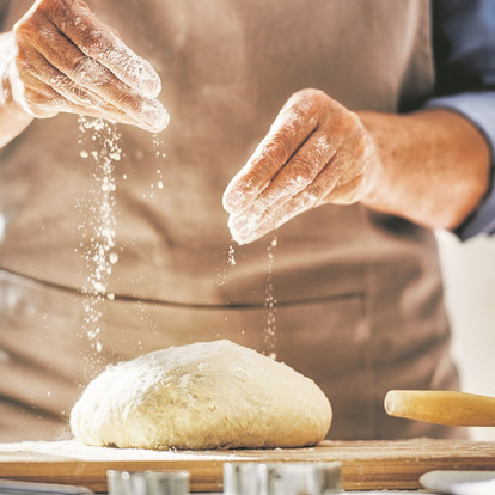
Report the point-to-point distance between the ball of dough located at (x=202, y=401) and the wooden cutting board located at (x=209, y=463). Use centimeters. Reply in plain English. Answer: I get 8.6 cm.
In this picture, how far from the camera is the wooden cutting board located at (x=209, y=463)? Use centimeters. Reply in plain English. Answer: Estimated at 107.3 cm.
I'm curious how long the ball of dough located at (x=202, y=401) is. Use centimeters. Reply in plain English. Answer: 20.2 cm, roughly.
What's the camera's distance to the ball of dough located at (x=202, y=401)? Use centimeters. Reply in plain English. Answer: It's about 115.0 cm away.
